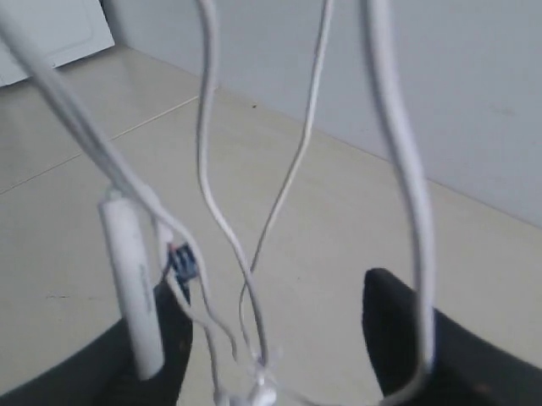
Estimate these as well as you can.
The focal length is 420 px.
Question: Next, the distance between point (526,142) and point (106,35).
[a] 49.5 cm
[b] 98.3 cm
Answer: b

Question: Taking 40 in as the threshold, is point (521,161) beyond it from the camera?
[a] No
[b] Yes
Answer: a

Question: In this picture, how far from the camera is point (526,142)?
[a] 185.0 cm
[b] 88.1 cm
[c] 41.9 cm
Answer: c

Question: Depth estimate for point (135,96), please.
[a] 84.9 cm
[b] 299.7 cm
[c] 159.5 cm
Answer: a

